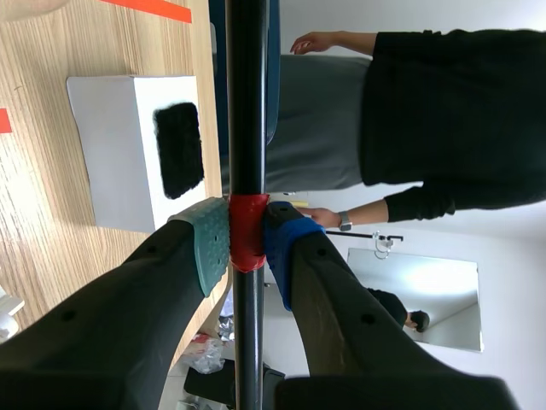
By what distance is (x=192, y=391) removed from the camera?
2.23m

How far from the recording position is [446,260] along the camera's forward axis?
2.66 metres

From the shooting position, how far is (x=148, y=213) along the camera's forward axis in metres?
0.34

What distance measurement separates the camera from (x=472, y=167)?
826 millimetres

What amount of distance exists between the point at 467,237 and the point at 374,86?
2357 millimetres

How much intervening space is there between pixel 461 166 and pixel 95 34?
0.82 meters

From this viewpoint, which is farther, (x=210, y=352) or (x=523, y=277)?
(x=523, y=277)

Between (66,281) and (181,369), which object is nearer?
(66,281)

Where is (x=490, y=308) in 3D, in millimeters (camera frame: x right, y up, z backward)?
(1556, -772, -2412)

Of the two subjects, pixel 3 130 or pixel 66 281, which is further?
pixel 66 281

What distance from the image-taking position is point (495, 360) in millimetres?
2260

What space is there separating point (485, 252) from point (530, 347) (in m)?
0.70

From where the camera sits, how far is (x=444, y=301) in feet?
8.29

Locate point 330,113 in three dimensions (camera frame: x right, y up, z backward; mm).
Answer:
(135, 233, -864)

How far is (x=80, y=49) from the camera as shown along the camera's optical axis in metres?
0.32

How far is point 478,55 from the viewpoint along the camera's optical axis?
77.3 cm

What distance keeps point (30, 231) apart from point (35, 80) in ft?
0.43

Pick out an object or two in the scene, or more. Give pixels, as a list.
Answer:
- rod (246, 120)
